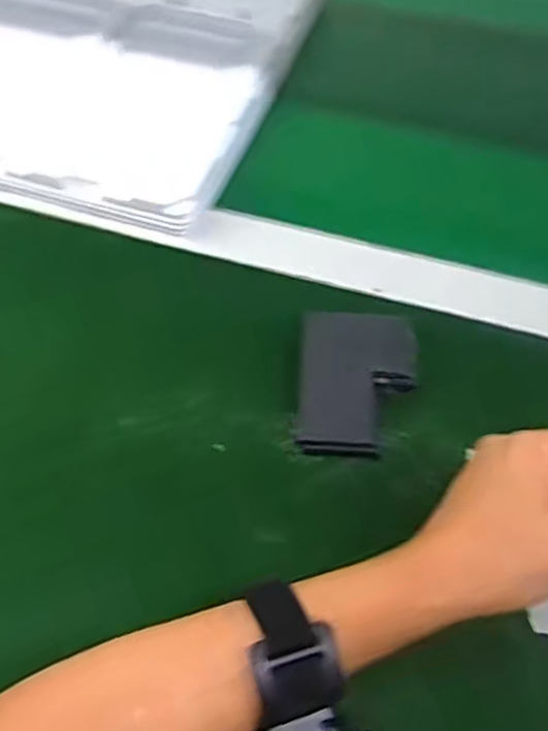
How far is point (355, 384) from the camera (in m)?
0.425
